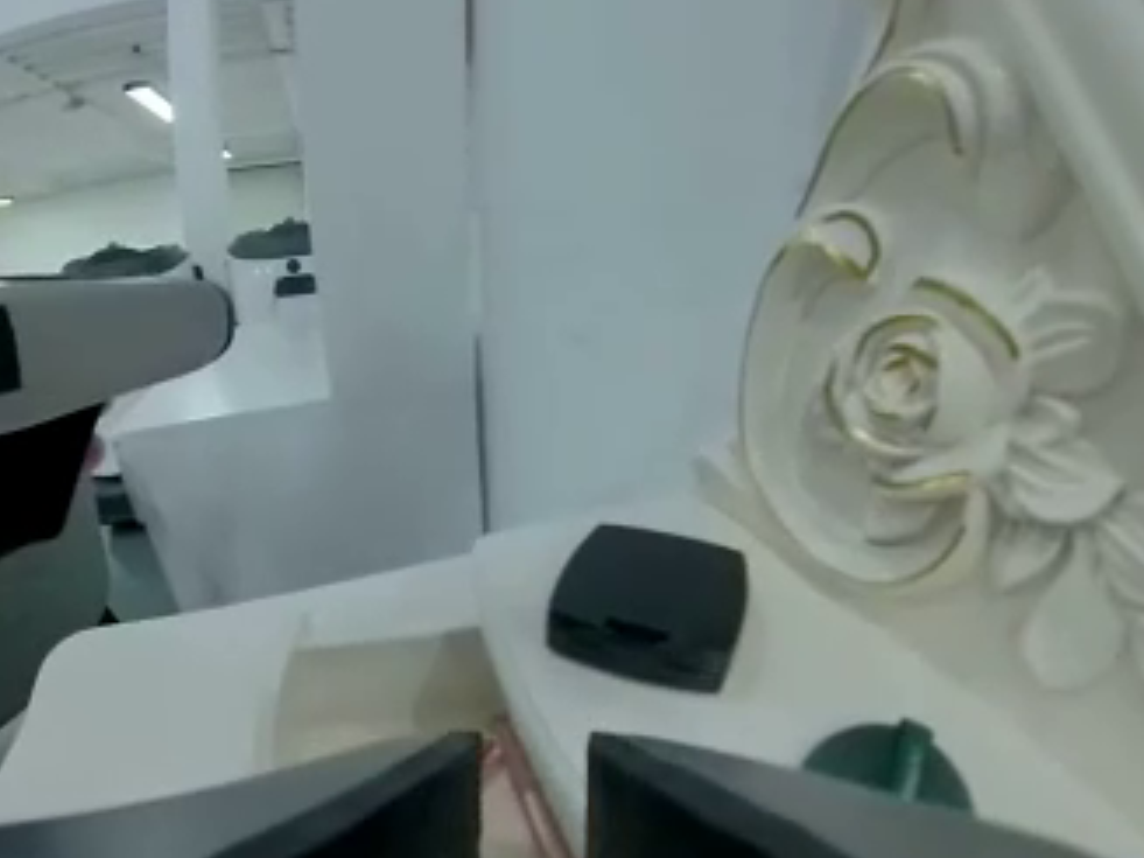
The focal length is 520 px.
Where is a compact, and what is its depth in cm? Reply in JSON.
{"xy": [648, 600], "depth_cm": 16.8}
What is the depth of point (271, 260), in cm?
178.9
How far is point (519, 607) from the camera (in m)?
0.199
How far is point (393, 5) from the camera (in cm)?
58.0
